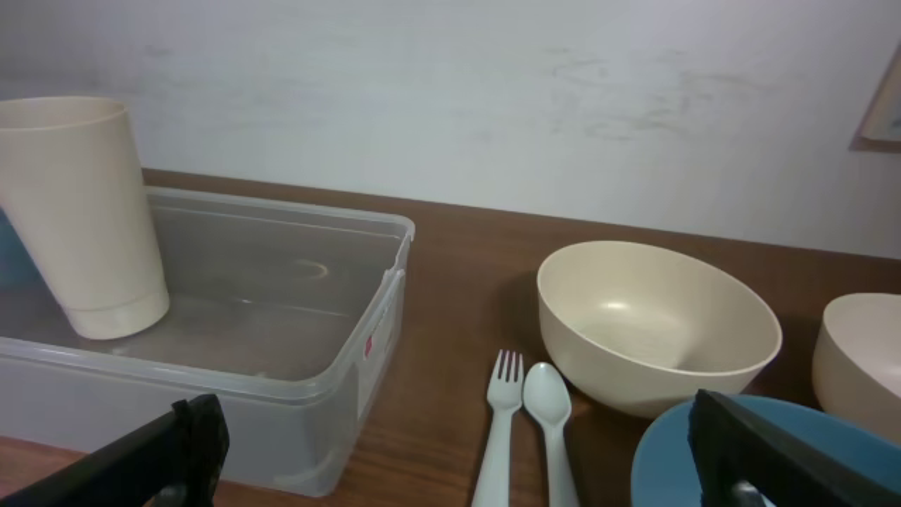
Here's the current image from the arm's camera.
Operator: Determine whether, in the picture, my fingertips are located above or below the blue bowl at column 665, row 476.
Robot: The fingertips appear above the blue bowl at column 665, row 476 in the picture.
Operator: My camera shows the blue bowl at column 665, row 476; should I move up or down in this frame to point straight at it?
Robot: That's a move down.
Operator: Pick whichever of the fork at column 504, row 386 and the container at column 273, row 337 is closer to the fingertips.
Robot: It's the fork that's closer.
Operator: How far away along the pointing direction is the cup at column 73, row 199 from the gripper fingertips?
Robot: About 215mm.
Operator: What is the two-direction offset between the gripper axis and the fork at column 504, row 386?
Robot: It's 41mm to the right and 154mm down.
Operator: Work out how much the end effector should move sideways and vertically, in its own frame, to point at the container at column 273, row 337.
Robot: It's 143mm to the left and 148mm down.
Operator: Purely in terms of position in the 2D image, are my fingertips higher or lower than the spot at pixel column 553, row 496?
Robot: The fingertips are higher in the 2D image.
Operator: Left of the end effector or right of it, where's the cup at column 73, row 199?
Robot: Looks like left.
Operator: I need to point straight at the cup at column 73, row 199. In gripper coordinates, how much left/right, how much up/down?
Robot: Go 249mm to the left and 22mm down.
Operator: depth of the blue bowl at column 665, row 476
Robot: Close to 227mm.
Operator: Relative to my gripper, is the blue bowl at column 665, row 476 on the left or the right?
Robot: Hmm, right.
